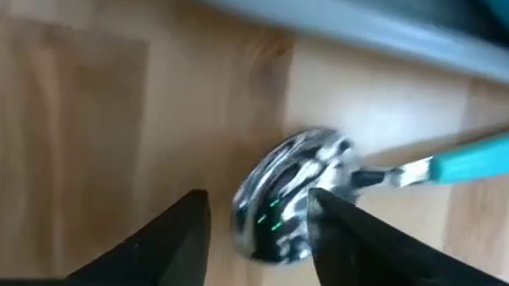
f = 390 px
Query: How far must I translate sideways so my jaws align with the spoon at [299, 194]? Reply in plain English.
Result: Approximately 0.4 in to the right.
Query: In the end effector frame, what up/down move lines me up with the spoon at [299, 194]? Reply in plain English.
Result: About 0.2 in up.
